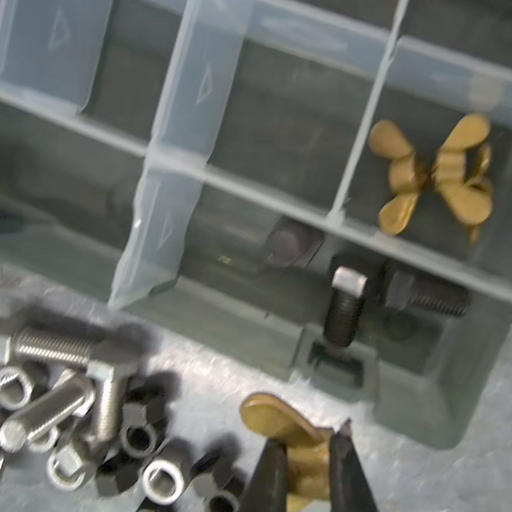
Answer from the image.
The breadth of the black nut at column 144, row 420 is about 2.4cm.
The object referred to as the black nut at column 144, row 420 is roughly 3.8cm long.
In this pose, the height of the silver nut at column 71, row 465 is 2.4cm.
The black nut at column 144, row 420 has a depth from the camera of 20.0cm.
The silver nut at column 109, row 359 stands 2.4cm high.
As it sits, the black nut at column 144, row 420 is 2.1cm tall.
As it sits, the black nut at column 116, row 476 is 2.1cm tall.
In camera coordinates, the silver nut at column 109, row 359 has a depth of 19.9cm.
